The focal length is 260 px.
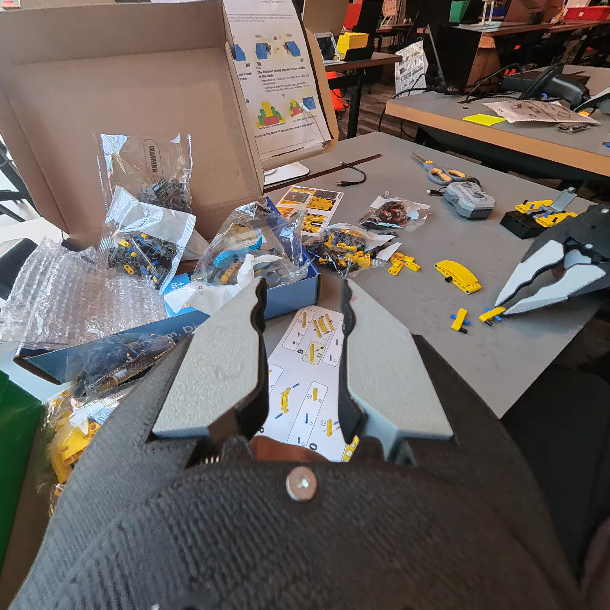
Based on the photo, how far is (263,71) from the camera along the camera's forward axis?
50.2cm

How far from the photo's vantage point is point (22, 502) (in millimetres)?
221

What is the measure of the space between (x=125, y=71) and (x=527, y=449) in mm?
757

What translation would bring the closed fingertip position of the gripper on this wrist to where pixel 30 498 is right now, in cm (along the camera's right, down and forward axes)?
(-23.8, 18.3, 7.0)

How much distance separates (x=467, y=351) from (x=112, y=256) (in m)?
0.501

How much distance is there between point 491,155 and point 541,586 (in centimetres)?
90.6

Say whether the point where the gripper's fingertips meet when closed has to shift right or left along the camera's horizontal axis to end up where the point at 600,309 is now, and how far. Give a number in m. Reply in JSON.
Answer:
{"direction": "right", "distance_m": 0.413}

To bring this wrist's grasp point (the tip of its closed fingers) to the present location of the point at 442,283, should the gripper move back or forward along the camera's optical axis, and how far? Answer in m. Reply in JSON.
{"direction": "forward", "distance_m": 0.240}

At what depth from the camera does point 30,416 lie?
255mm

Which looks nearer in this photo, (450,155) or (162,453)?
(162,453)

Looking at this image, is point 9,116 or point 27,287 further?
point 9,116

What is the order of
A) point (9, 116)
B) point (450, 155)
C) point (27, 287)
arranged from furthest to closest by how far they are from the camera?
point (450, 155) > point (9, 116) > point (27, 287)

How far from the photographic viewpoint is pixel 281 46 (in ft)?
1.681

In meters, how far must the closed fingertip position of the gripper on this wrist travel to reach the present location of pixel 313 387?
0.162

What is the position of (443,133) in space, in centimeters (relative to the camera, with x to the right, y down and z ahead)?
(40.5, -50.2, 74.9)

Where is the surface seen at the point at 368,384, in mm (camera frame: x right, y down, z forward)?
(18, 23, 74)

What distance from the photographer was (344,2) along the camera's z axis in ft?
5.163

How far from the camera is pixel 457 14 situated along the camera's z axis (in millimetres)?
3239

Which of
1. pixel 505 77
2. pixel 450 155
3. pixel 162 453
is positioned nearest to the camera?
pixel 162 453

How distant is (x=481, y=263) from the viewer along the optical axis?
422mm

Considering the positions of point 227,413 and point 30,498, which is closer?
point 227,413

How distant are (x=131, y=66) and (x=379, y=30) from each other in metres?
5.706

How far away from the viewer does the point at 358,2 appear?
11.782ft

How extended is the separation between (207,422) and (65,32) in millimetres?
539

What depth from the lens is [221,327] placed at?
96 millimetres

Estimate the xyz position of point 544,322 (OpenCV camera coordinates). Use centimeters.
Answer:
(32.0, 2.3, 34.2)

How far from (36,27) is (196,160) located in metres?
0.212
